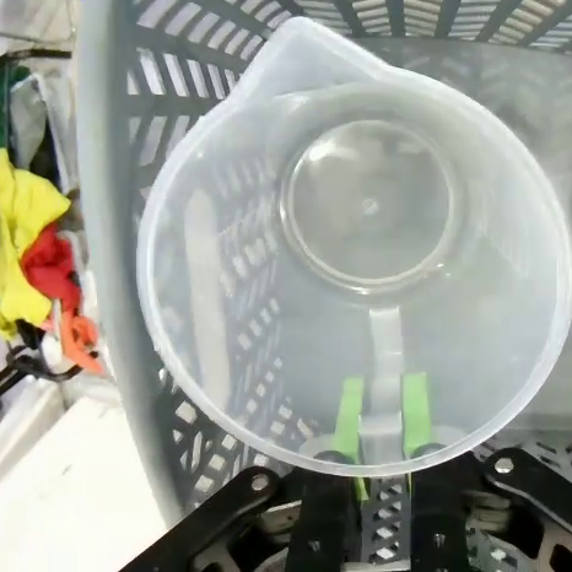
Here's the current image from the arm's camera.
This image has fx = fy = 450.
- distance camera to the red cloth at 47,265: 104.9 cm
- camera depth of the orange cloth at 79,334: 113.7 cm
